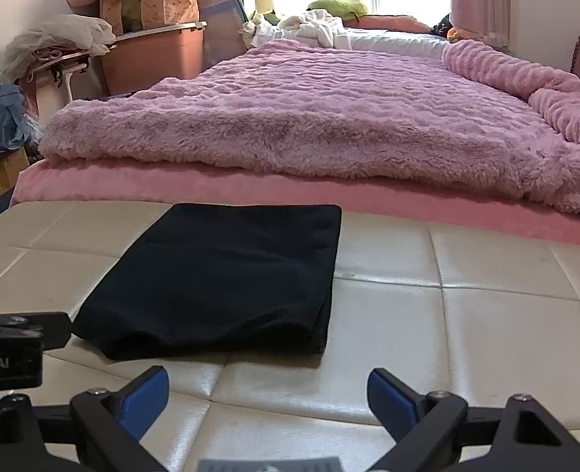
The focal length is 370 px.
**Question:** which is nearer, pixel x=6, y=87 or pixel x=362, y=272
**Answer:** pixel x=362, y=272

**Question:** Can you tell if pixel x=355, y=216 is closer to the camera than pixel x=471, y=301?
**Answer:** no

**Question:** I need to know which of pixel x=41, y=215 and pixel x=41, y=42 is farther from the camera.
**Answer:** pixel x=41, y=42

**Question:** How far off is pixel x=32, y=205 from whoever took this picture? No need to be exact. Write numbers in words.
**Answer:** six hundred twenty-one millimetres

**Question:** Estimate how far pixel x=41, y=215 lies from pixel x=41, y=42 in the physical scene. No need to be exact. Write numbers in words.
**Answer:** one thousand one hundred thirty-seven millimetres

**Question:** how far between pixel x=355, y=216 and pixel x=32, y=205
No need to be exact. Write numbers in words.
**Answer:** six hundred seven millimetres

